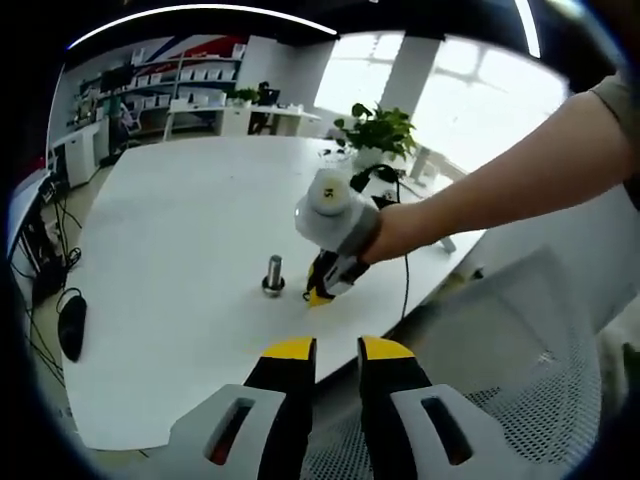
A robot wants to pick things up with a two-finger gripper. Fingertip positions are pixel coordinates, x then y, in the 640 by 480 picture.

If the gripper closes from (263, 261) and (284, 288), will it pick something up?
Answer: Yes

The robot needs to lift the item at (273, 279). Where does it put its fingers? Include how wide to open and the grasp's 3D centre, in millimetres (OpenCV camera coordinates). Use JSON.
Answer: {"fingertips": [[252, 275], [295, 276]], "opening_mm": 64, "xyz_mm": [-89, 47, 300]}

